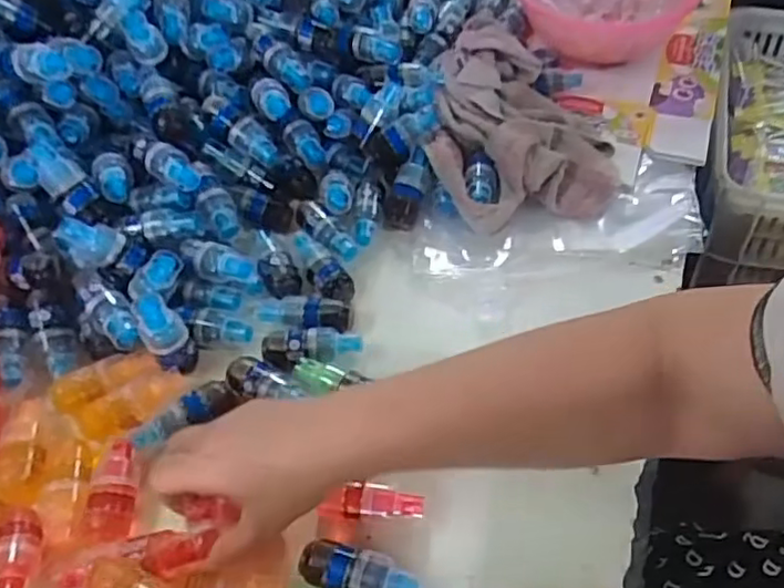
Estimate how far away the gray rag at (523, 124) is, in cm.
69.8
